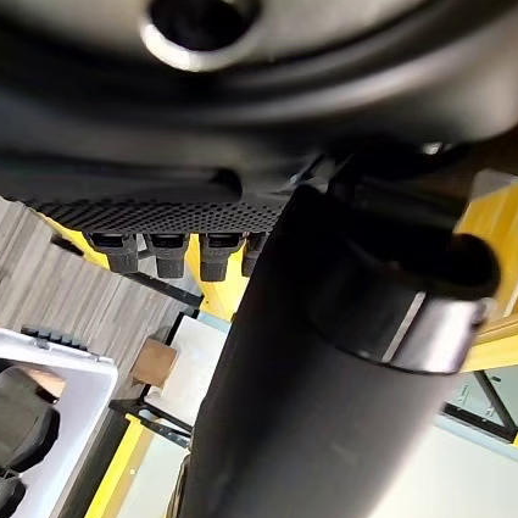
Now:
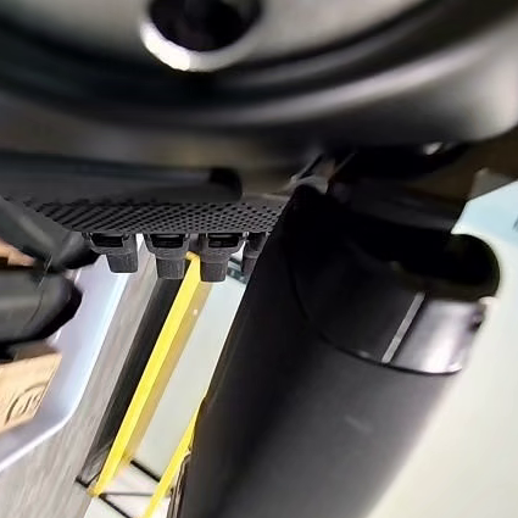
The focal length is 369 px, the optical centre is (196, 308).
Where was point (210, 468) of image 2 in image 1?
on the gripper
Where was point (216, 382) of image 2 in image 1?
on the gripper
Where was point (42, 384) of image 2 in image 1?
out of view
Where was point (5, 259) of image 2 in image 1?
out of view
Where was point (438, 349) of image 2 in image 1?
on the gripper
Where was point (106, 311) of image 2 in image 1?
[47, 501]
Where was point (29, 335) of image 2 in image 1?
out of view
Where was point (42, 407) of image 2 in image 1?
out of view
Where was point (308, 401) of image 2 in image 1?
on the gripper
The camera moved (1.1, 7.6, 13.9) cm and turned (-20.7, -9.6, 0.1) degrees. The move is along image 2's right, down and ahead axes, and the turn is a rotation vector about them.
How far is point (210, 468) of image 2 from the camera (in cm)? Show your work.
In image 1: it moves with the camera, so can't triangulate
Estimated depth ≈ 7.8 cm
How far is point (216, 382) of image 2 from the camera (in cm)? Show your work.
In image 1: it moves with the camera, so can't triangulate
Estimated depth ≈ 7.6 cm
